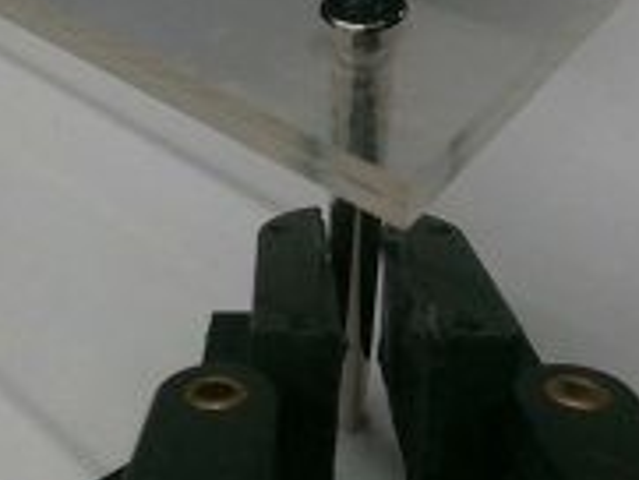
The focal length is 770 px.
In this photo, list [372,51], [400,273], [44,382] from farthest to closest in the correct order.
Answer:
[44,382] > [400,273] > [372,51]

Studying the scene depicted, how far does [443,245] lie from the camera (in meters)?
0.09

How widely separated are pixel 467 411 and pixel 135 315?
80mm

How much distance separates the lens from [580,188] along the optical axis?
0.14 meters

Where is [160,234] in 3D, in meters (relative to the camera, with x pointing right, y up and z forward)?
(-0.030, 0.001, 0.145)

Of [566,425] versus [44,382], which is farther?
[44,382]

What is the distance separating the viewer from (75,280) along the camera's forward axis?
0.14 m

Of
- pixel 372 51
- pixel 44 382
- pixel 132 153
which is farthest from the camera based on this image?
pixel 132 153

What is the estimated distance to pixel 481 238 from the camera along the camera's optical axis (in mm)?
134

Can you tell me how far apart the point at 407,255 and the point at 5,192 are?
105 mm

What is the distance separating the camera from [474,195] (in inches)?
5.49

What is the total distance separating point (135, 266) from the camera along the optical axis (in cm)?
14.2

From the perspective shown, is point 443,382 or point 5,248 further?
point 5,248

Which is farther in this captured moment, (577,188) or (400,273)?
(577,188)

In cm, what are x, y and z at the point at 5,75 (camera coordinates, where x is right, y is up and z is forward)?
(-7.4, 3.9, 17.8)

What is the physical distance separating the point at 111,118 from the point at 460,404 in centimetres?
11.8

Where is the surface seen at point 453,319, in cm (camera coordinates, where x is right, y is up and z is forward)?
(1.2, -0.7, 7.2)

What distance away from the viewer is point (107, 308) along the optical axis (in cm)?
13.7

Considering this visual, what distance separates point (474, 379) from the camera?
70 millimetres

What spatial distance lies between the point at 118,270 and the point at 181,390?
0.263 feet

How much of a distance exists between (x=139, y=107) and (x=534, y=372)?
11.9 centimetres

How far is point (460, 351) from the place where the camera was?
0.07 meters

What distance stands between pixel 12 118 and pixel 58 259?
43mm
